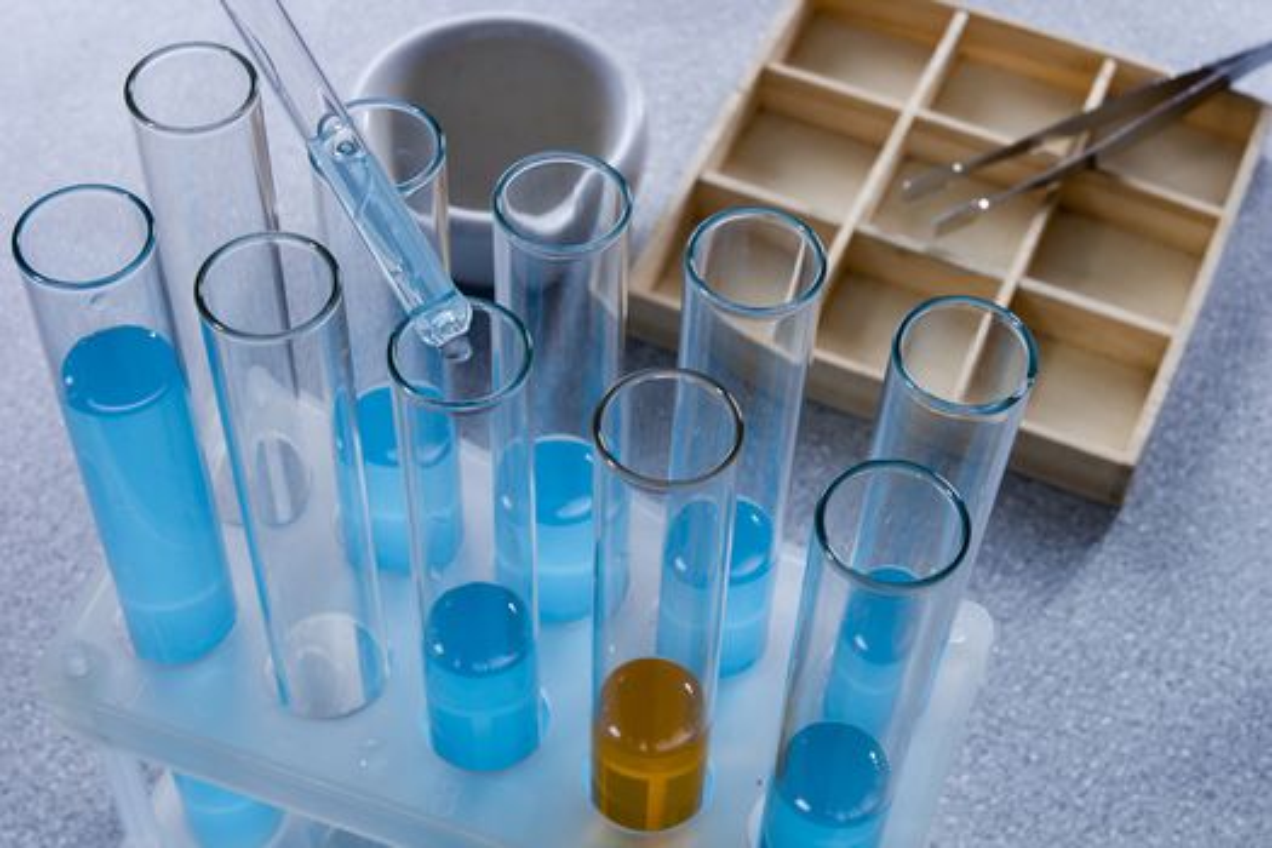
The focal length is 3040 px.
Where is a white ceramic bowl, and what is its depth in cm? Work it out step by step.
Position in the image: (510, 107)
Endpoints: (359, 95), (643, 107)
Span in the image = sqrt((643 - 359)**2 + (107 - 95)**2) = 284 px
True span ~ 4.7 cm
Depth = focal length * true span / span in the image = 3040 * 4.7 / 284 = 50.3 cm
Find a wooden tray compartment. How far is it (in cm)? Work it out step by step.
Position in the image: (808, 144)
Endpoints: (728, 146), (880, 146)
Span in the image = 880 - 728 = 152 px
True span ~ 2.6 cm
Depth = focal length * true span / span in the image = 3040 * 2.6 / 152 = 52.0 cm
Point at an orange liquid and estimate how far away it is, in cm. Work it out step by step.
Position in the image: (650, 745)
Endpoints: (645, 829), (655, 657)
Span in the image = sqrt((655 - 645)**2 + (829 - 657)**2) = 172 px
True span ~ 2.0 cm
Depth = focal length * true span / span in the image = 3040 * 2.0 / 172 = 35.3 cm
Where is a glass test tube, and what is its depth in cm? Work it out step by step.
Position in the image: (296, 466)
Endpoints: (258, 233), (340, 713)
Span in the image = sqrt((340 - 258)**2 + (713 - 233)**2) = 487 px
True span ~ 5.8 cm
Depth = focal length * true span / span in the image = 3040 * 5.8 / 487 = 36.2 cm
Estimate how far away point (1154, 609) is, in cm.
46.4
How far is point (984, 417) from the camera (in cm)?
34.4
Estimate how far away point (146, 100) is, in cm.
37.2
